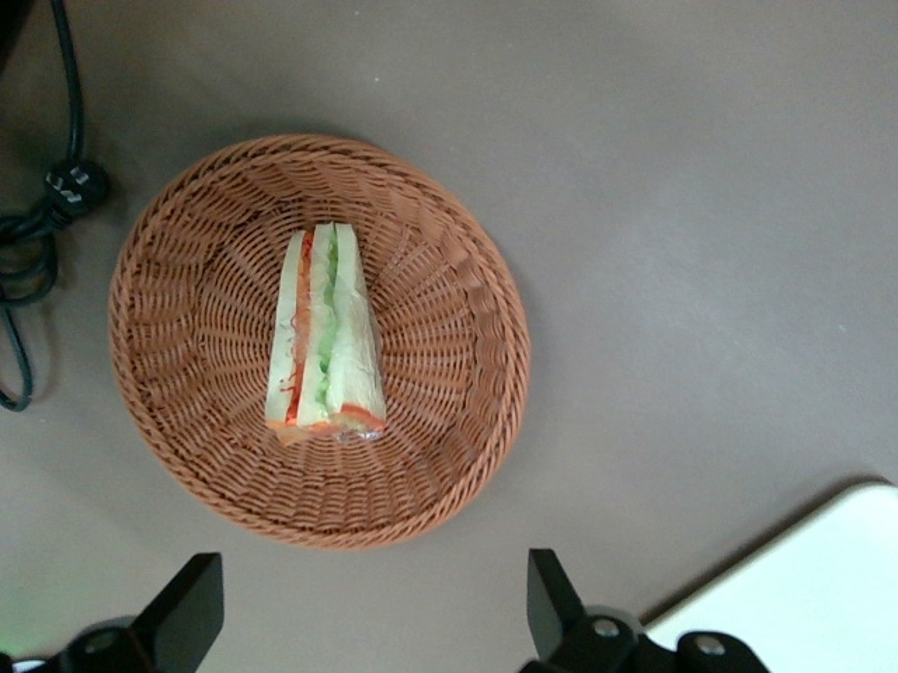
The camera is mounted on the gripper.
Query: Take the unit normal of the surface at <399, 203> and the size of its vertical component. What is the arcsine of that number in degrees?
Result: 28°.
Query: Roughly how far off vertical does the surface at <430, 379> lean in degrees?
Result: 83°.
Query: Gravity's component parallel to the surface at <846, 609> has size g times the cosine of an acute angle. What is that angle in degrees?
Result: 86°.
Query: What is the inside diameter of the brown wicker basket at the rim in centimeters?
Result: 27.0 cm.
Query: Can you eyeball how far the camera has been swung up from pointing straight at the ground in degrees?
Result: 16°.
